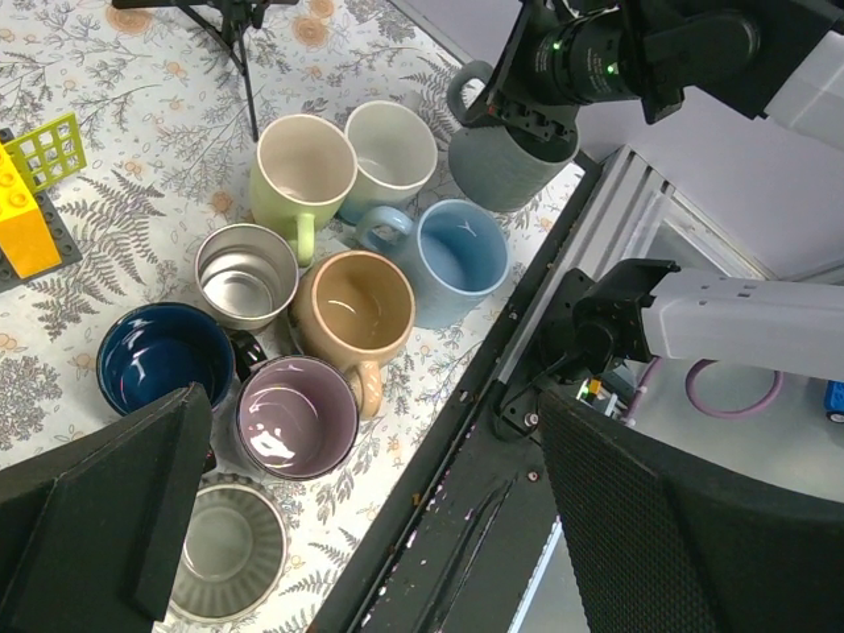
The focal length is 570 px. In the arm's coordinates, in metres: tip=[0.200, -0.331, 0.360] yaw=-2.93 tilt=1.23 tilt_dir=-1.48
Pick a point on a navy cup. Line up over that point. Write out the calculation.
Navy cup: pixel (162, 358)
Spot straight below the gripper: (236, 473)
Gap right in the image: about -0.061 m
Gap up in the image: about 0.092 m
Image right, in the arm's axes = (cos(yaw), sin(yaw)) = (cos(-2.93), sin(-2.93)) = (-0.978, -0.210)
Image up, in the arm's axes = (-sin(yaw), cos(yaw)) = (0.210, -0.978)
Move = gap right * image right + gap up * image up = -0.061 * (-0.978, -0.210) + 0.092 * (0.210, -0.978) = (0.079, -0.077) m
Target = tip + move = (0.200, -0.331) + (0.079, -0.077) = (0.279, -0.408) m
Length of the move = sqrt(0.079^2 + (-0.077)^2) = 0.110 m
Lined up to begin with (within 0.02 m)? 0.110 >= 0.02, so no
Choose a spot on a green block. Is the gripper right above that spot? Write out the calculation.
Green block: pixel (48, 148)
Spot straight below the gripper: (236, 473)
Gap right in the image: about -0.161 m
Gap up in the image: about 0.229 m
Image right, in the arm's axes = (cos(yaw), sin(yaw)) = (cos(-2.93), sin(-2.93)) = (-0.978, -0.210)
Image up, in the arm's axes = (-sin(yaw), cos(yaw)) = (0.210, -0.978)
Move = gap right * image right + gap up * image up = -0.161 * (-0.978, -0.210) + 0.229 * (0.210, -0.978) = (0.206, -0.190) m
Target = tip + move = (0.200, -0.331) + (0.206, -0.190) = (0.406, -0.521) m
Length of the move = sqrt(0.206^2 + (-0.190)^2) = 0.280 m
Lined up (within 0.02 m)? 0.280 >= 0.02, so no
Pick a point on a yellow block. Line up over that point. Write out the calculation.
Yellow block: pixel (1, 198)
Spot straight below the gripper: (236, 473)
Gap right in the image: about -0.168 m
Gap up in the image: about 0.161 m
Image right, in the arm's axes = (cos(yaw), sin(yaw)) = (cos(-2.93), sin(-2.93)) = (-0.978, -0.210)
Image up, in the arm's axes = (-sin(yaw), cos(yaw)) = (0.210, -0.978)
Move = gap right * image right + gap up * image up = -0.168 * (-0.978, -0.210) + 0.161 * (0.210, -0.978) = (0.198, -0.122) m
Target = tip + move = (0.200, -0.331) + (0.198, -0.122) = (0.398, -0.453) m
Length of the move = sqrt(0.198^2 + (-0.122)^2) = 0.233 m
Lined up to begin with (within 0.02 m)? 0.233 >= 0.02, so no
